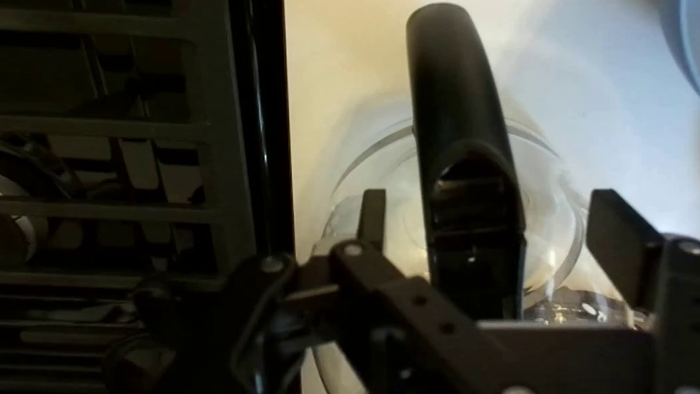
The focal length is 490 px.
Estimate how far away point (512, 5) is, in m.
0.24
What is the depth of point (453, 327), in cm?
8.7
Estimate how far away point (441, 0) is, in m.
0.24
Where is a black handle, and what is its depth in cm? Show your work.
Location: (462, 106)
Edge pixels: (419, 167), (512, 157)
Size in the image = √((512 − 419)² + (167 − 157)²) = 94 px
Real size ≈ 2.7 cm
Distance = focal length × real size ÷ size in the image = 490 × 2.7 ÷ 94 = 14.1 cm
